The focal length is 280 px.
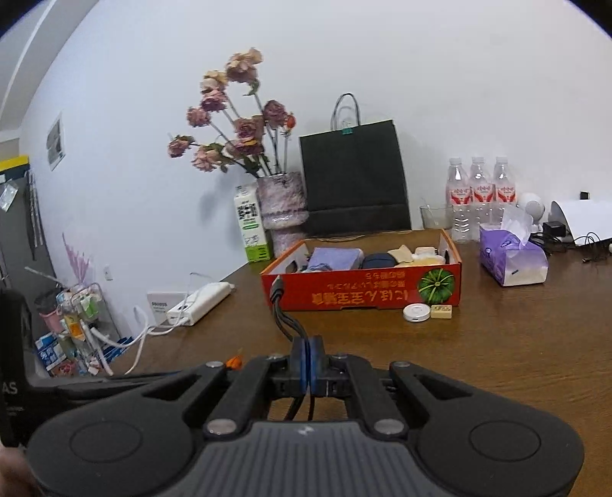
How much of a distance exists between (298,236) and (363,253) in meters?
0.212

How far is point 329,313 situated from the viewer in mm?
448

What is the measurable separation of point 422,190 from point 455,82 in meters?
0.320

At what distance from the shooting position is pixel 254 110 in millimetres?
748

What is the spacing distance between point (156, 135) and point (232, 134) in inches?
15.51

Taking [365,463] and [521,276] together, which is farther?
[521,276]

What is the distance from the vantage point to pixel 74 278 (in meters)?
1.609

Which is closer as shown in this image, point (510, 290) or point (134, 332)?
point (510, 290)

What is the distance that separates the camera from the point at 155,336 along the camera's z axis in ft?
1.568

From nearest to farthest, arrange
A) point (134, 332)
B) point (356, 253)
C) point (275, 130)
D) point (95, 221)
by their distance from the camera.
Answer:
point (356, 253), point (275, 130), point (95, 221), point (134, 332)

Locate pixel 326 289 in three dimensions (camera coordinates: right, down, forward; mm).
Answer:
(27, 21, 439)

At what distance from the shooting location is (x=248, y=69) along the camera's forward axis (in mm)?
446

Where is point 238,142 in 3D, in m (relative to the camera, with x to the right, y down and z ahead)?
(-0.162, -0.312, 0.601)

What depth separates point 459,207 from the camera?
616 millimetres

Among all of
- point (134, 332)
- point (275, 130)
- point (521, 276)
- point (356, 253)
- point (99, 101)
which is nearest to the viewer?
point (521, 276)

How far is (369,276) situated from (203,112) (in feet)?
1.919

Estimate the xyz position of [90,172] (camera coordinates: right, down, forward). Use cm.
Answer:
(-119.2, -56.3, 114.2)

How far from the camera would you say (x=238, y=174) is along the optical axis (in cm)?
85.5

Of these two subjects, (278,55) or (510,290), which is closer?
(510,290)

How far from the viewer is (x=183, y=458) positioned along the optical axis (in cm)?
4.4

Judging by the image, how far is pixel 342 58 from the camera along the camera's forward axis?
60.5 cm

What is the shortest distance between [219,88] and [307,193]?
35.4 cm

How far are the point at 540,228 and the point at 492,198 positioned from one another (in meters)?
0.169
